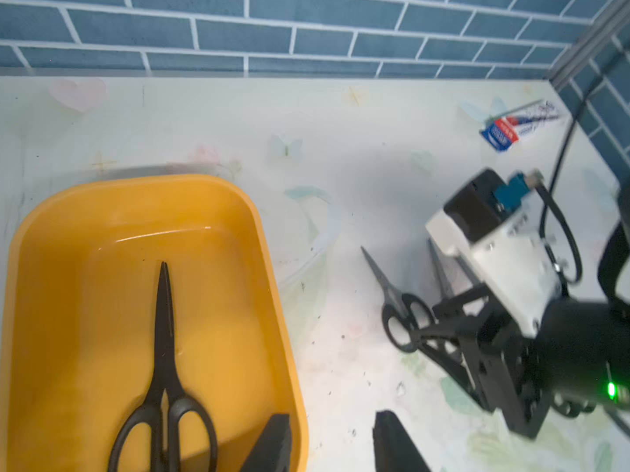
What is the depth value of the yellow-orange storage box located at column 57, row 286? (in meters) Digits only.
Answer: 0.23
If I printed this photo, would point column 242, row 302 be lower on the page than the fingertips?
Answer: no
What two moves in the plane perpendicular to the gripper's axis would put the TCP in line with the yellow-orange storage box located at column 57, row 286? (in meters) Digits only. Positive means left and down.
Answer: [0.21, 0.04]
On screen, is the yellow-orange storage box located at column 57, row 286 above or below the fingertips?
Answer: above
